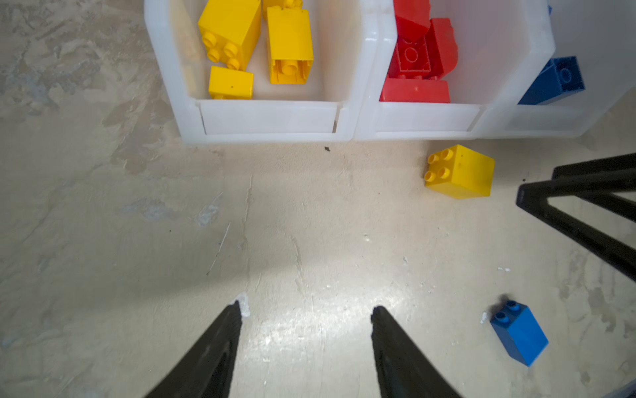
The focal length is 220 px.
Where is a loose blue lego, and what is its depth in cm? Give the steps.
Location: (519, 332)
Edge pixels: (502, 343), (537, 322)
Apparent size = √((537 − 502)² + (343 − 322)²) = 41 px
True size ≈ 3.5 cm
Distance from the camera = focal length × true size / apparent size = 220 × 3.5 / 41 = 18.8 cm
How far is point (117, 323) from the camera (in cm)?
15.3
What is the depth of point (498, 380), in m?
0.202
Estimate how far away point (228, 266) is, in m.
0.170
